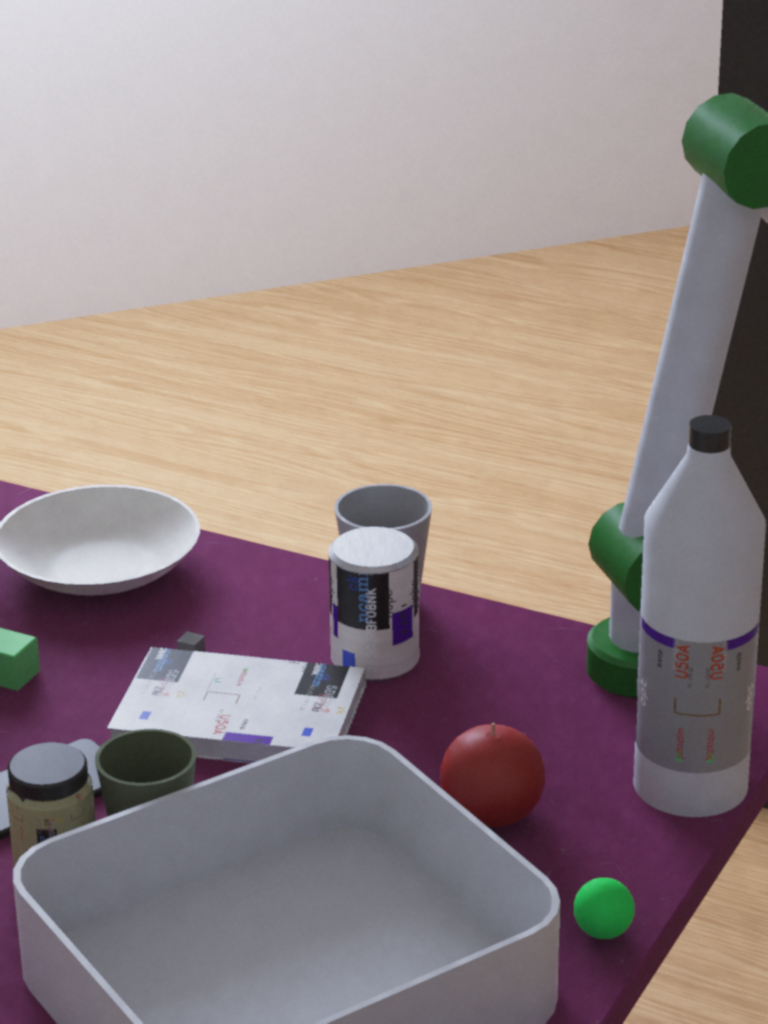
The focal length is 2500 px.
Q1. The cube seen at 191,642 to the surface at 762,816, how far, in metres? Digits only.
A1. 1.54

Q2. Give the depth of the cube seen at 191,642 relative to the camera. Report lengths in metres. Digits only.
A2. 2.10

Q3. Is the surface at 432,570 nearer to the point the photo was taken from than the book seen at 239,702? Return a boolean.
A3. False

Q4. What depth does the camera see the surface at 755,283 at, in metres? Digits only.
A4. 3.11

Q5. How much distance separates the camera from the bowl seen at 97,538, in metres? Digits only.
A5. 2.29

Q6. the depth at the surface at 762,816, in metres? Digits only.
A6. 3.45

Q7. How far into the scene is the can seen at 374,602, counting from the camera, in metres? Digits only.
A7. 2.03

